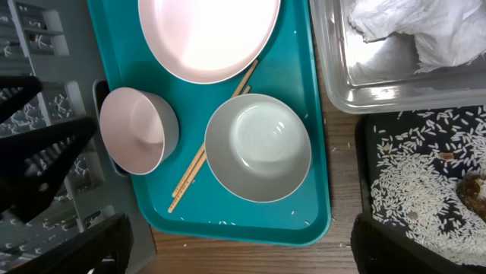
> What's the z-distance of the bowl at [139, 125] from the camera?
~37.9 cm
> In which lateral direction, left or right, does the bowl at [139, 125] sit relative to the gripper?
Left
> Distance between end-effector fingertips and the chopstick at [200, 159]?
~25.9 cm
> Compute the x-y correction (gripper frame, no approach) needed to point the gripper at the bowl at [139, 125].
15.8 cm left, 7.1 cm down
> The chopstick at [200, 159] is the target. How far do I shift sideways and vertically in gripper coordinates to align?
5.9 cm left, 10.3 cm down
